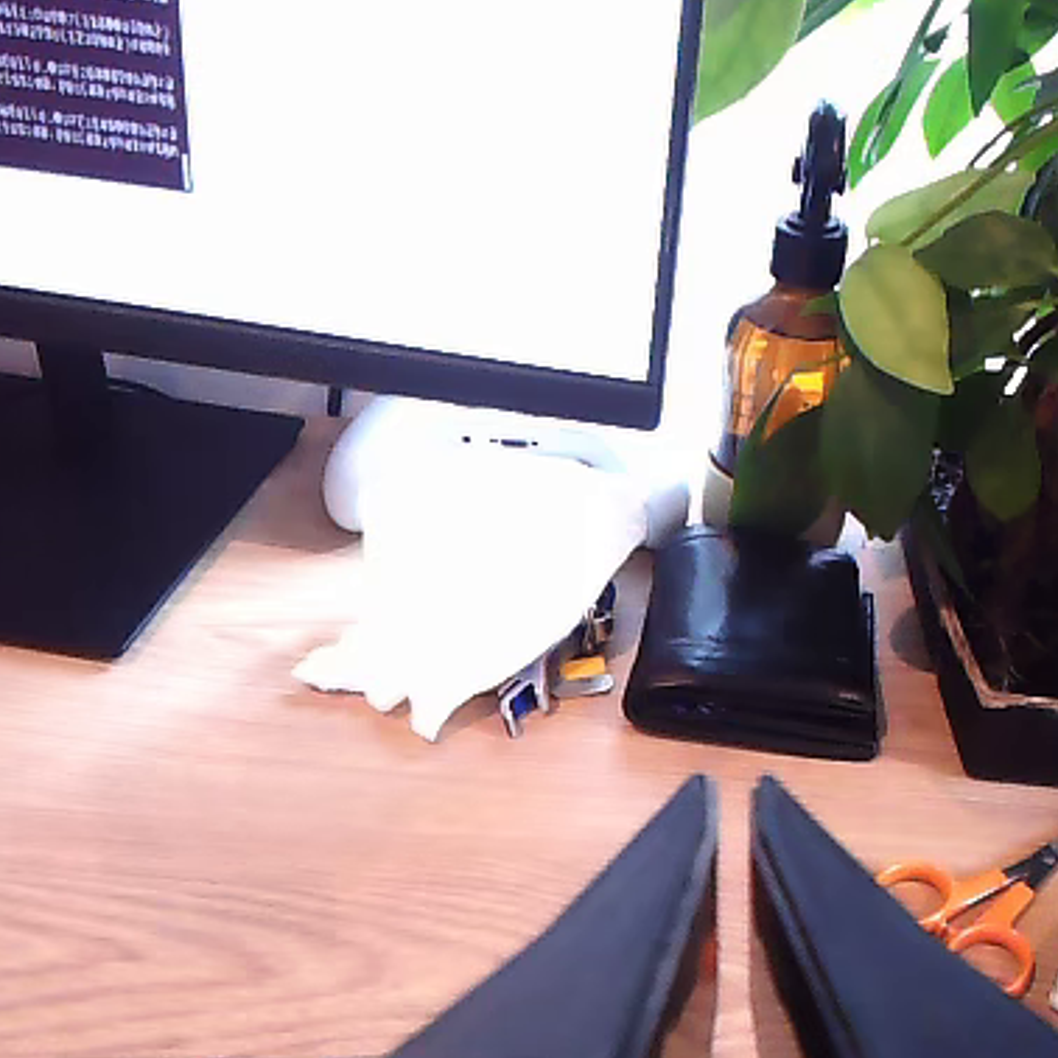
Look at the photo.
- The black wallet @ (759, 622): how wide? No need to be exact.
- 9 centimetres
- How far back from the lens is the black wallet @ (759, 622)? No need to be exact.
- 50 centimetres
